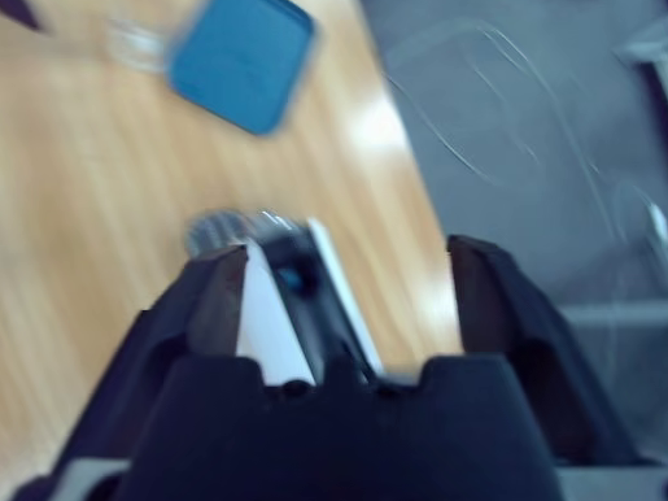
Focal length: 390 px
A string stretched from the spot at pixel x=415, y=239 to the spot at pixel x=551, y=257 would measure 166 centimeters.
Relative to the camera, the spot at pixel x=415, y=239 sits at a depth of 65 centimeters.
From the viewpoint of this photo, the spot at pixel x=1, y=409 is 37 centimeters away.
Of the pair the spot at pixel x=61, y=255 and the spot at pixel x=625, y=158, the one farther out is the spot at pixel x=625, y=158.
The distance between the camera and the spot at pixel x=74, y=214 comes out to 44 centimeters.
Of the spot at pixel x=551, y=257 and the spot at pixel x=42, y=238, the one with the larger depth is the spot at pixel x=551, y=257.
